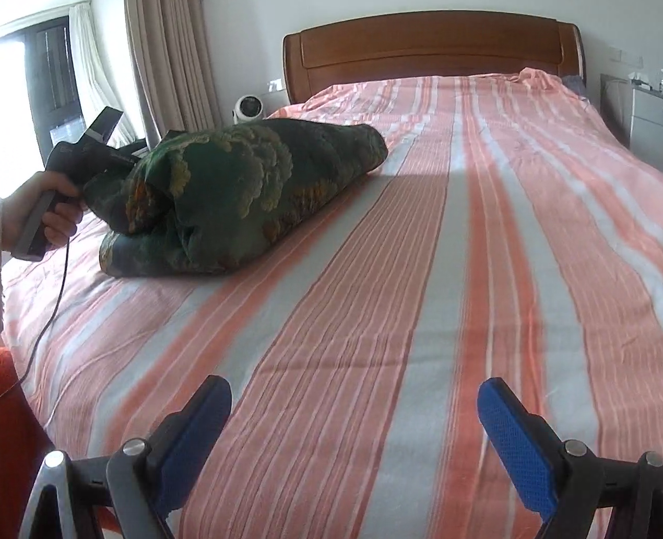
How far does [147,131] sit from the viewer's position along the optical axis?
202.4cm

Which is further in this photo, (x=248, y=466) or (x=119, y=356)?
(x=119, y=356)

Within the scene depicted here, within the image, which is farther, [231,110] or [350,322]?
[231,110]

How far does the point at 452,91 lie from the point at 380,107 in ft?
1.282

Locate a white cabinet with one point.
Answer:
(662, 119)

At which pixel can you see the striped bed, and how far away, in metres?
(401, 296), 0.206 metres

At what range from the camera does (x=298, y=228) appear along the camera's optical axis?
0.330 meters

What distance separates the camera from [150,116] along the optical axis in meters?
1.986

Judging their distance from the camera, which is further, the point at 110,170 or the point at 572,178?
the point at 572,178

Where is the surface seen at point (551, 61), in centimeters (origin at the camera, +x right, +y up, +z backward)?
(119.9, 120.1, -117.8)

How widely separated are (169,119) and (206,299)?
2.488 metres

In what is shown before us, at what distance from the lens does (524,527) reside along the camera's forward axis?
0.242ft

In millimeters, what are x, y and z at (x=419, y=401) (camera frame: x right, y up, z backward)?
(42, -63, -139)

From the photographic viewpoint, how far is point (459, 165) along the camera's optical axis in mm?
450

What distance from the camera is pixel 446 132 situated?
2.354ft

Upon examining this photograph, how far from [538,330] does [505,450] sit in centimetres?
10.2

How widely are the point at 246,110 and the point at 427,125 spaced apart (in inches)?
71.50

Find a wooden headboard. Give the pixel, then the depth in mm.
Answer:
(432, 51), 1449 mm

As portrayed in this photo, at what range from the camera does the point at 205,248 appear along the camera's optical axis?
24.1cm

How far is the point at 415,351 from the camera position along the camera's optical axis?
165 mm
